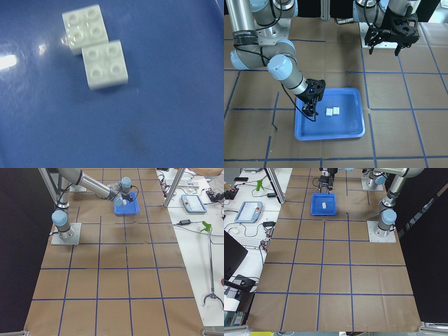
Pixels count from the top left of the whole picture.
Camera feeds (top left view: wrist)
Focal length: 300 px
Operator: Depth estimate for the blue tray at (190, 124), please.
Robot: 244 mm
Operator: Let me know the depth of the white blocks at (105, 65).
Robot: 234 mm
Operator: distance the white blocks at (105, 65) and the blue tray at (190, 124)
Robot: 83 mm
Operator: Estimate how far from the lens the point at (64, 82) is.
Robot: 253 mm
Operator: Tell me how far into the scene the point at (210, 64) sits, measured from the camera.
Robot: 252 mm
